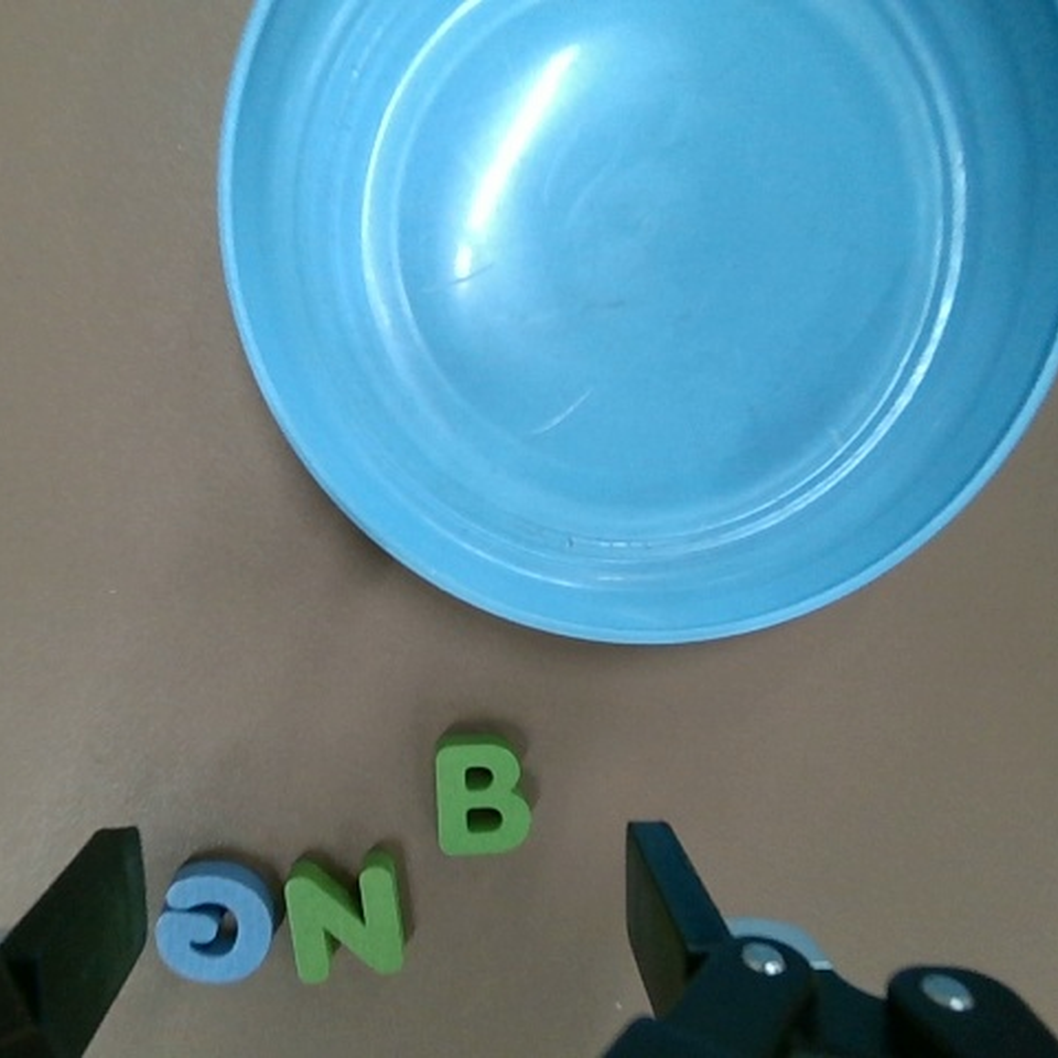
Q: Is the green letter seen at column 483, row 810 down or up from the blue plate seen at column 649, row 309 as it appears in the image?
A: Down
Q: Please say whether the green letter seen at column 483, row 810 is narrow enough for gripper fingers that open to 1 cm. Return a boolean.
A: False
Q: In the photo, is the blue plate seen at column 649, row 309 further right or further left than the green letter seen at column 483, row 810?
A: Right
